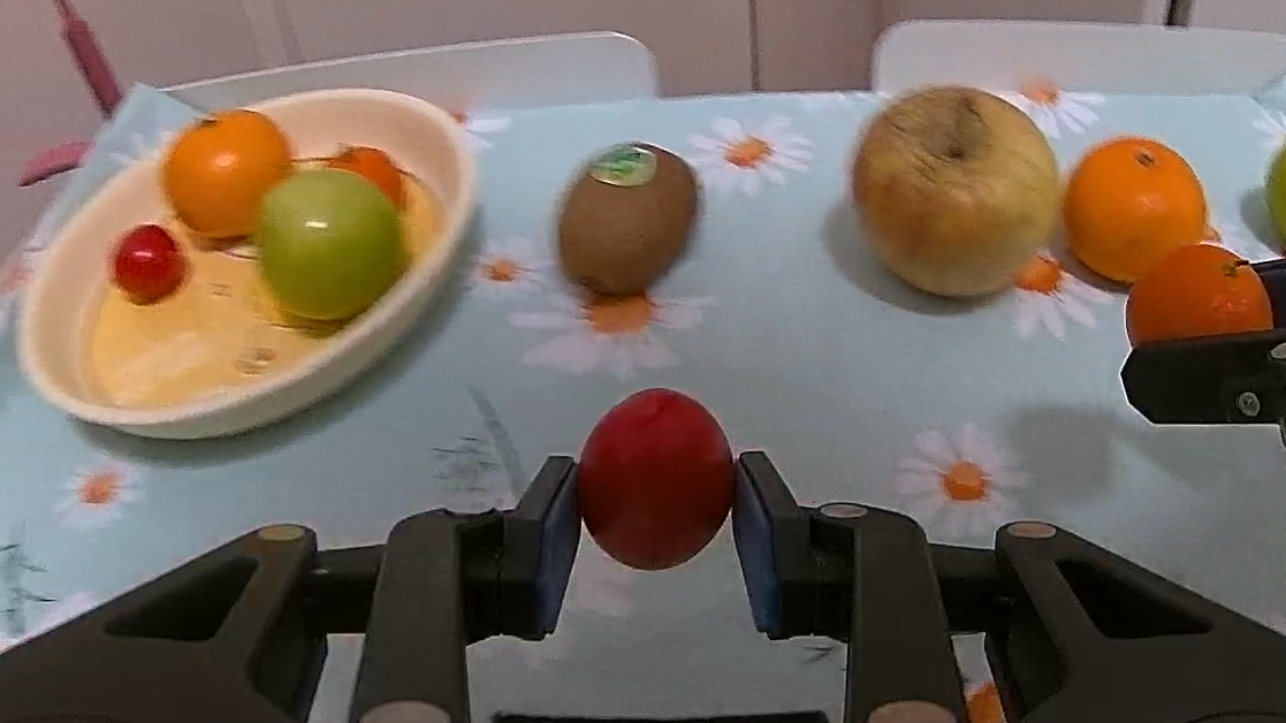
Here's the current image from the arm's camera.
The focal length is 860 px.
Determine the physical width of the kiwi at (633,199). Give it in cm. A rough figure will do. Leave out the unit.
5
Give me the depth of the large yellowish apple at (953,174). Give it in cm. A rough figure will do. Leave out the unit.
26
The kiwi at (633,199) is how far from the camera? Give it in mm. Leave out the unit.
294
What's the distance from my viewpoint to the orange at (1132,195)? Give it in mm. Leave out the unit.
269
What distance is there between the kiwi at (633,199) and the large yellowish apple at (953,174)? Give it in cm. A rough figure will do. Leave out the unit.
11
